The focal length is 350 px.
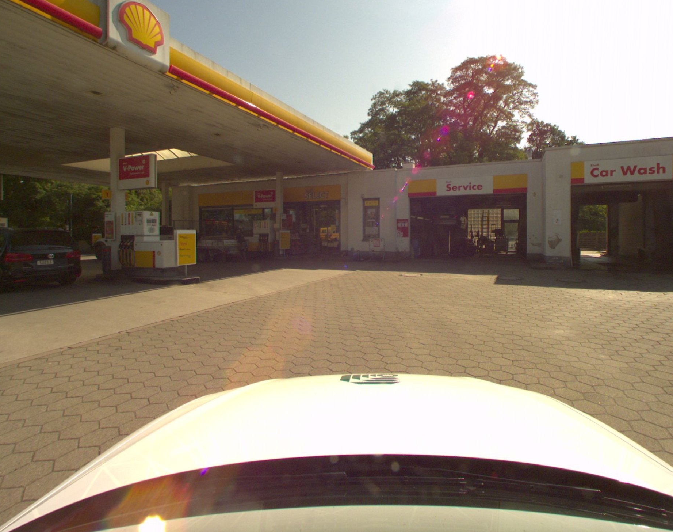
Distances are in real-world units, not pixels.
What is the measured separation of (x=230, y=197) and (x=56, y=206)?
1857 centimetres

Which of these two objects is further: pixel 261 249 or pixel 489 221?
pixel 489 221

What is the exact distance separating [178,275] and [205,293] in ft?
8.17

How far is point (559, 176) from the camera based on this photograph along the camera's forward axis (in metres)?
12.6

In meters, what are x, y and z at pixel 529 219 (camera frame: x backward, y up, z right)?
(-14.98, 2.05, 8.61)

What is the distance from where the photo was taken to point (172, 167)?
19440 millimetres

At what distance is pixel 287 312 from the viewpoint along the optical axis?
20.8ft

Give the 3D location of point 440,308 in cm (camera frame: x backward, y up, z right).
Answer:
(-607, -72, 183)

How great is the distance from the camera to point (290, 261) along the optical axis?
1598cm

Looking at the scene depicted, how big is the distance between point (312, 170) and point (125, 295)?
13152mm

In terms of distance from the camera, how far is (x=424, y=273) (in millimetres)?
10749

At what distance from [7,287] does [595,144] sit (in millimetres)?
18361

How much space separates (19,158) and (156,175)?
35.7 feet

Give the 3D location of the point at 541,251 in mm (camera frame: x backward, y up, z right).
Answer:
(-14874, 615, 9044)

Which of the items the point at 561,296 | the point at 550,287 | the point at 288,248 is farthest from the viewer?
the point at 288,248

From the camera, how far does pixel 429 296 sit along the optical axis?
285 inches

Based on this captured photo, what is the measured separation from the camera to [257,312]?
20.7 ft

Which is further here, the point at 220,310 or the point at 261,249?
the point at 261,249

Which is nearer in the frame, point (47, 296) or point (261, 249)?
point (47, 296)

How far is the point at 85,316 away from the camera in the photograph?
633 centimetres

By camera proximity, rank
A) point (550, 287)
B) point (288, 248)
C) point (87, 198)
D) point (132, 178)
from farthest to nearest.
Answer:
point (87, 198) → point (288, 248) → point (132, 178) → point (550, 287)

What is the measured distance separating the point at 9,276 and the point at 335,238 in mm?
13452

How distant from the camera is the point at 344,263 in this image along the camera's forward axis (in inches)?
580
